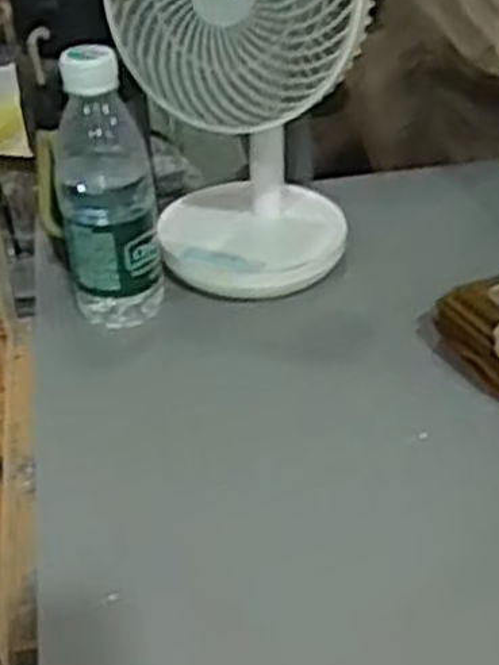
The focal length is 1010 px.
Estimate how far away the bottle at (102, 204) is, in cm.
64.4
